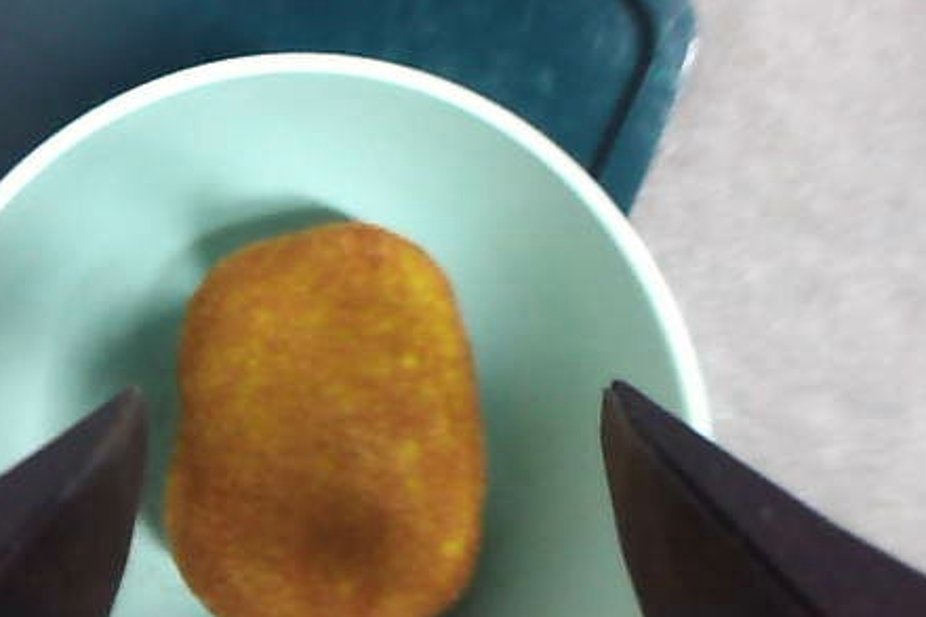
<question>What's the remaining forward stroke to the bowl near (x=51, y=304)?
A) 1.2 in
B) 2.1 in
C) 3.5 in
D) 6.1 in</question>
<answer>B</answer>
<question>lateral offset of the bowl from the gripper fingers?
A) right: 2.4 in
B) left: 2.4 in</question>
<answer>B</answer>
